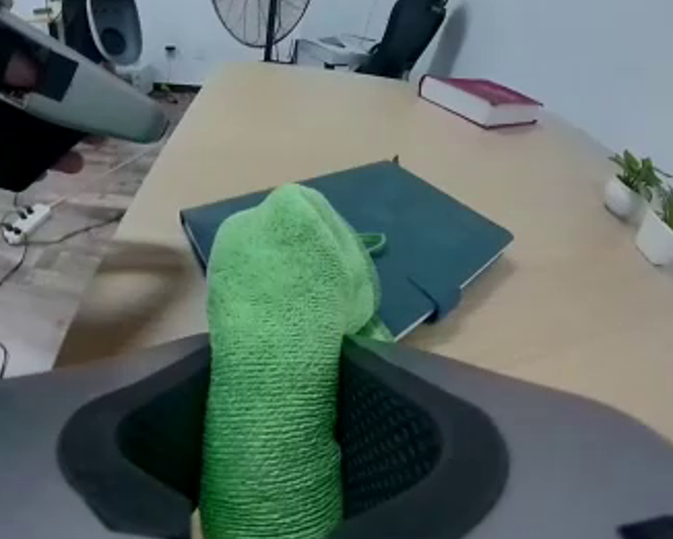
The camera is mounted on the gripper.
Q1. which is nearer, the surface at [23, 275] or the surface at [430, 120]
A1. The surface at [430, 120]

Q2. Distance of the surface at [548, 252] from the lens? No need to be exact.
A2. 11 in

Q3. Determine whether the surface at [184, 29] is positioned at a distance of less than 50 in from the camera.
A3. Nope

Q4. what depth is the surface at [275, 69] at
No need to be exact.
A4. 23 in

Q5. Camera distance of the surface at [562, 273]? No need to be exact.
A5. 10 in

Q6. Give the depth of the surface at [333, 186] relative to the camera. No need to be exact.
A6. 10 in

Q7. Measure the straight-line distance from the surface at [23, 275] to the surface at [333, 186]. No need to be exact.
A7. 51 in

